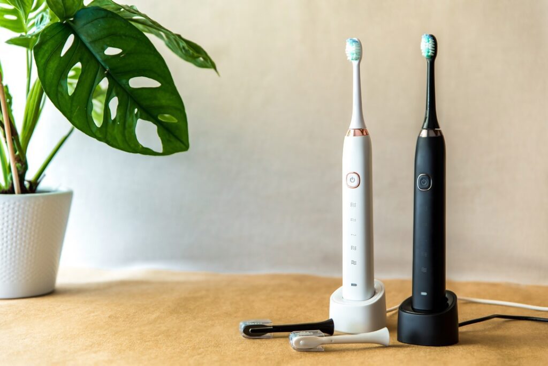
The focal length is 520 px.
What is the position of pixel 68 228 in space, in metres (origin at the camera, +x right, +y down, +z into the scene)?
(-0.46, 0.10, 1.17)

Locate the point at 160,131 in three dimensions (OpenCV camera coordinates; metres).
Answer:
(-0.18, -0.08, 0.82)

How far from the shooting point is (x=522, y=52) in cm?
98

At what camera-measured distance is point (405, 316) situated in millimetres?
652

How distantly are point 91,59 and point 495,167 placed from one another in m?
0.75

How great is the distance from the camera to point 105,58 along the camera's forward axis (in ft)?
2.60

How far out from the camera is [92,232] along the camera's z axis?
1.16 meters

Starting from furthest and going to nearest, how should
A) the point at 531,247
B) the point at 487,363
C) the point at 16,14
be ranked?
the point at 531,247 > the point at 16,14 > the point at 487,363

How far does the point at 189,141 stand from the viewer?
1.13 metres

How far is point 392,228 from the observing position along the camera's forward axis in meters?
1.06

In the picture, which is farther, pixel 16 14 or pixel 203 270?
pixel 203 270

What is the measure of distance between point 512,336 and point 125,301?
1.98 feet

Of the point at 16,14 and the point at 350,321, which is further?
the point at 16,14

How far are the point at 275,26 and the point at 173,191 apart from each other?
1.35 ft

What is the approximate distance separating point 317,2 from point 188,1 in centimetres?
27

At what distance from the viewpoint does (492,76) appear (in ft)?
3.27

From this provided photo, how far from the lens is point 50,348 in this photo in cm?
67

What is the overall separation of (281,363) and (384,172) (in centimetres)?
54

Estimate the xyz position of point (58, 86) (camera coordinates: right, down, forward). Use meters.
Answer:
(-0.32, -0.14, 0.78)

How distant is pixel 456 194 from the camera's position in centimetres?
103

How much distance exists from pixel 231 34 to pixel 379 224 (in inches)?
19.7

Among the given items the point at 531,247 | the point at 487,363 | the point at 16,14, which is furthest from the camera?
the point at 531,247

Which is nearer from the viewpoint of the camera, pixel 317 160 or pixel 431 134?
pixel 431 134
